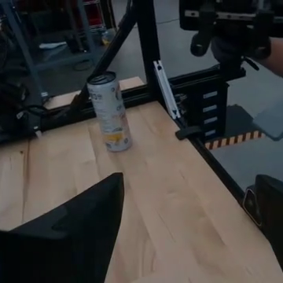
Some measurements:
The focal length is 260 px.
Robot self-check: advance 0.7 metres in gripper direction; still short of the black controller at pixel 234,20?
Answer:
no
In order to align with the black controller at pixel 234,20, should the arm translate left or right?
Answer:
right
